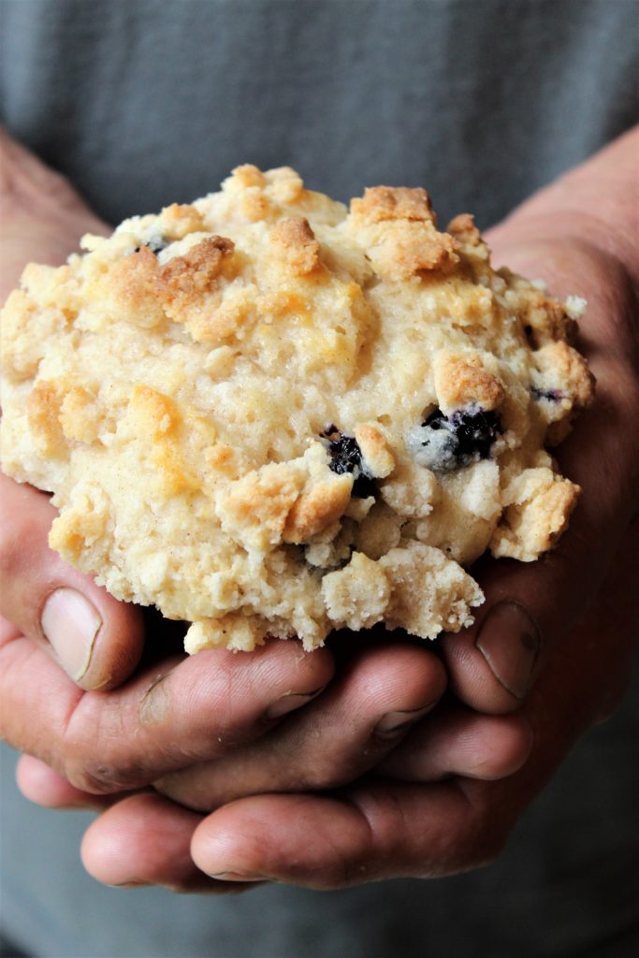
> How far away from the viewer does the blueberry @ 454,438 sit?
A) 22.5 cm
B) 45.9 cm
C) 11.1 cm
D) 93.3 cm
A)
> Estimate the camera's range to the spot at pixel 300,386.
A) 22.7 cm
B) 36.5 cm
A)
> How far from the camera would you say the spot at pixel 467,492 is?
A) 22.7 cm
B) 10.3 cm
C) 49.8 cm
A)
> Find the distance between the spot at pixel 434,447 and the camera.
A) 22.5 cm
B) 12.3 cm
A)
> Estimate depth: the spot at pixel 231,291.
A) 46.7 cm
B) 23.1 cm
B)
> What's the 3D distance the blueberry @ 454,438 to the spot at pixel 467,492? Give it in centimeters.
0.9 cm
